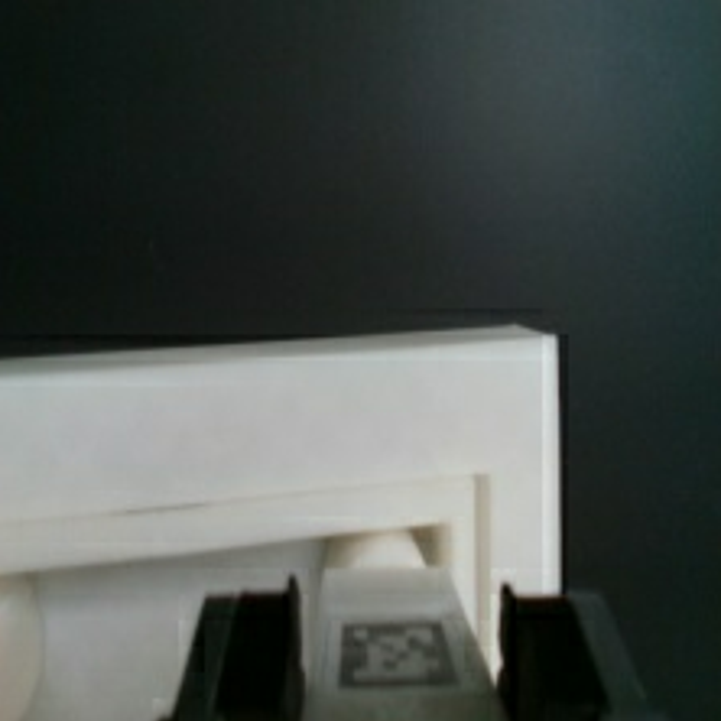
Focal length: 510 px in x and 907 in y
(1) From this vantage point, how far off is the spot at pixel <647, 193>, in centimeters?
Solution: Somewhere near 16.8 cm.
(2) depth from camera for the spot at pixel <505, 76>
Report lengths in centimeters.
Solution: Close to 16.0 cm.
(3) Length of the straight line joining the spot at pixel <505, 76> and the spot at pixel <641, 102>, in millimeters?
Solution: Somewhere around 47 mm.
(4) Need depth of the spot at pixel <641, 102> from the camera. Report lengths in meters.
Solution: About 0.166 m from the camera.
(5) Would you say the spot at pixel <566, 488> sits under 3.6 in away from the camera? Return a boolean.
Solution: False
